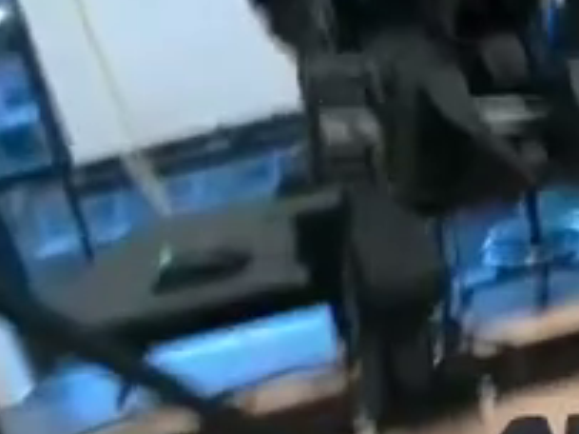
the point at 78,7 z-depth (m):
3.50
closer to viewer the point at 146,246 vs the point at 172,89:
point at 146,246
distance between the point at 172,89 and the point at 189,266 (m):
2.36
